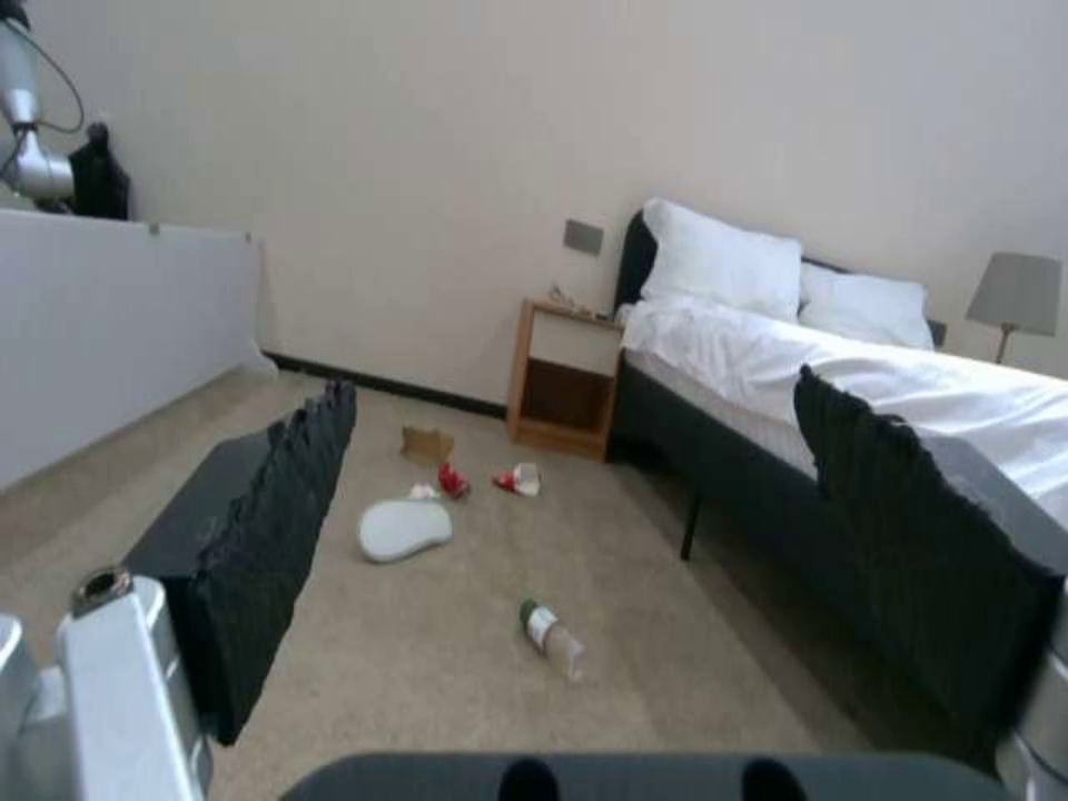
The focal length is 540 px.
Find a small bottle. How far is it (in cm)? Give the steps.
Position in the image: (546, 632)
Endpoints: (522, 604), (581, 670)
Apparent size = sqrt((581 - 522)^2 + (670 - 604)^2) = 89 px
Physical size ≈ 16.2 cm
Distance = focal length * physical size / apparent size = 540 * 16.2 / 89 = 98.3 cm
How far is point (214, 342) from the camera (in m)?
1.95
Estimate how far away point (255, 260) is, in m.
2.27
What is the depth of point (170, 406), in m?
1.71
